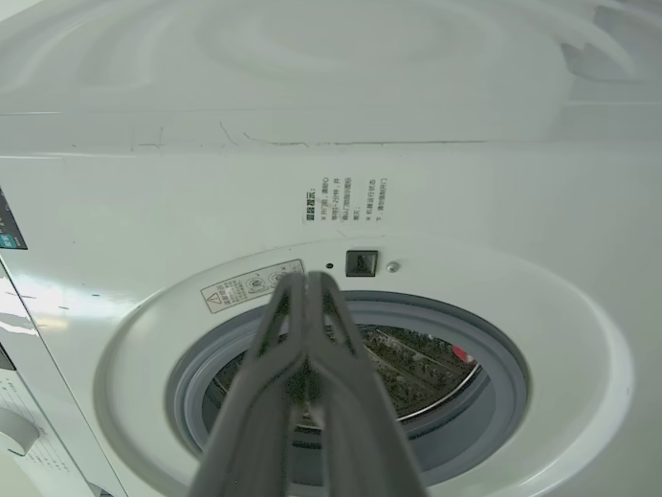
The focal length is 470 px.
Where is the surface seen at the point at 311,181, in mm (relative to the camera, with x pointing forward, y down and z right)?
(266, -38, -12)

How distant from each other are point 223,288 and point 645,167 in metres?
0.27

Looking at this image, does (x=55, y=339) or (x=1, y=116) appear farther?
(x=55, y=339)

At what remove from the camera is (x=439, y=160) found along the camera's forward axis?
0.860ft

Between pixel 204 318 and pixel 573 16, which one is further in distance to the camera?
pixel 573 16

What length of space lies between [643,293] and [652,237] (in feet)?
0.16

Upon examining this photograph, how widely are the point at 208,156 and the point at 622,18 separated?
51.0 cm

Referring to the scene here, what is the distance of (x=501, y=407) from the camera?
1.455 ft

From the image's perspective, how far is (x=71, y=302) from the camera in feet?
1.04

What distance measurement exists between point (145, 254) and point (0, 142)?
101mm

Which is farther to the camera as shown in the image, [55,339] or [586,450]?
[586,450]

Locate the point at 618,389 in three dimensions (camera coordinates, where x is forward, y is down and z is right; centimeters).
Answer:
(41.5, 12.2, 24.8)

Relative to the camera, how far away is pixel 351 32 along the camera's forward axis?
17.80 inches

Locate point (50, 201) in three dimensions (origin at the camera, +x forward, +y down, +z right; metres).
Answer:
(0.265, -0.028, -0.165)

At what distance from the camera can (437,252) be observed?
0.33 metres

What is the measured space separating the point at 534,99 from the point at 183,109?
0.22 metres

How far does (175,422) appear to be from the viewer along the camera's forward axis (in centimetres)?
44.4

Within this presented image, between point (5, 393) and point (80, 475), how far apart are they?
0.15 m

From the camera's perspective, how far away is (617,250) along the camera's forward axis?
0.31 metres

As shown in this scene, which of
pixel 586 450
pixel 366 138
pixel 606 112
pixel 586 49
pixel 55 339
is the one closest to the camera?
pixel 366 138

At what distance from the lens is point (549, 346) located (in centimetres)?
39.5

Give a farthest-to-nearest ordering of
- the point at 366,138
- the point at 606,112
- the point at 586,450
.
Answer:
the point at 586,450
the point at 606,112
the point at 366,138

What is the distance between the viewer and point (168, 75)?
338mm
